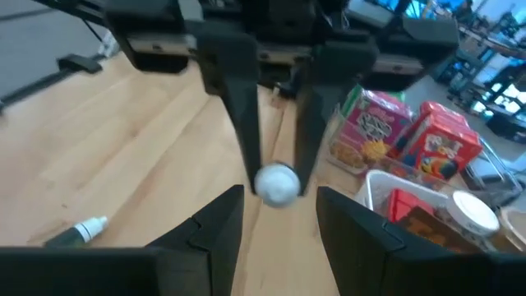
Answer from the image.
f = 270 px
Does the robot need to move its hand up or down, as its camera sees things, to point at the white cap located at (472, 213)?
(a) up (b) down
Answer: (b) down
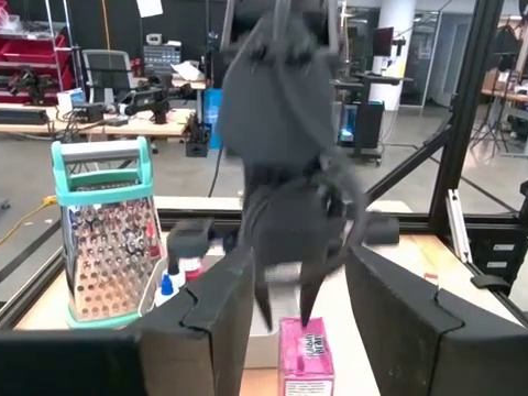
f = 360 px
Does the robot need to move its hand up or down, as its camera sees things, to point at the box located at (305, 351)?
(a) up (b) down
Answer: (b) down
